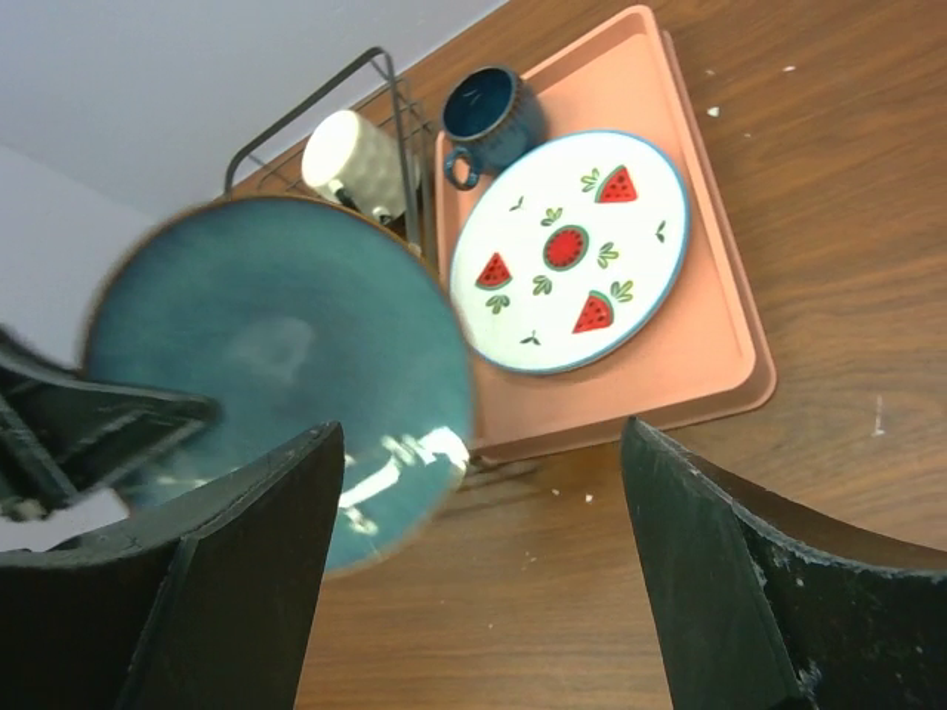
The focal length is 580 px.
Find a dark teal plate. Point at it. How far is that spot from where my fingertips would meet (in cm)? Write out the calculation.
Where the fingertips would meet: at (479, 434), depth ≈ 14.9 cm
Dark teal plate: at (284, 309), depth ≈ 31.2 cm
Ahead = object depth − fingertip depth = 31.2 − 14.9 = 16.3 cm
Right of the fingertips ≈ -10.6 cm
Down from the fingertips ≈ -4.7 cm
Total distance = √(ahead² + right² + down²) = √(16.3² + (-10.6)² + (-4.7)²) = 20.0 cm
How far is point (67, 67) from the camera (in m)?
0.699
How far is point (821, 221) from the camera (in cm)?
38.0
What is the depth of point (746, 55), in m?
0.447
